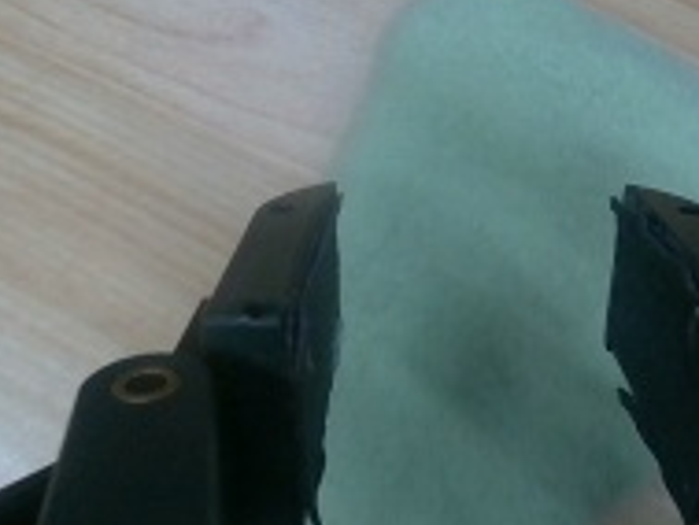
direct distance the surface at 164,323–the folded green glove at 523,275: 6.8 centimeters
dist the surface at 160,142 to the surface at 471,86: 6.3 centimeters
the surface at 667,390–the surface at 467,53 distance: 9.7 centimeters
